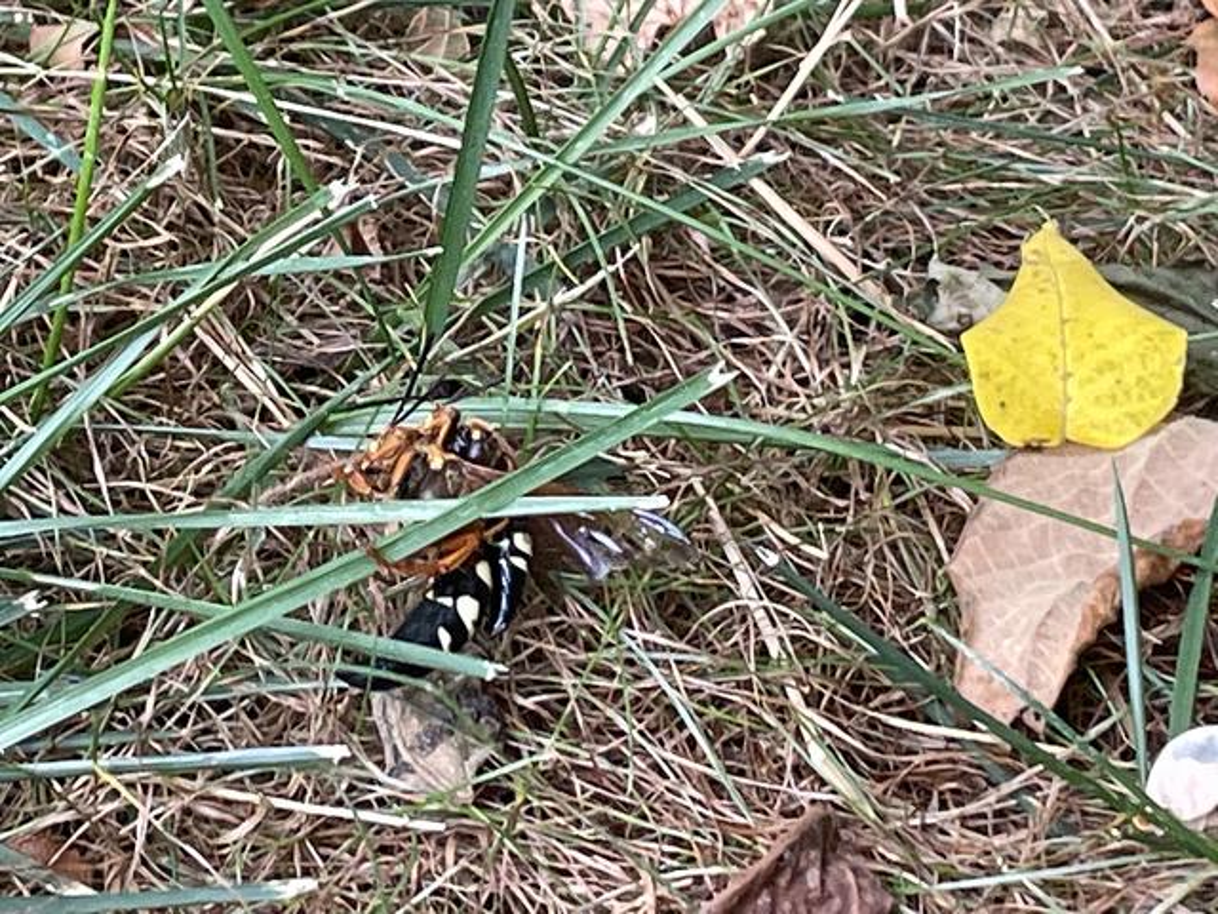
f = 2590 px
**Planning a pinch grasp on the yellow leaf near [1072, 355]: how wide is it in mm? Just the number.**
25

**Estimate the distance between the camera and the green grass blade near [1131, 627]. [mm] Just the number.**
321

**Please work out how wide the curled dead leaf near [436, 739] is. [mm] Just the number.**
15

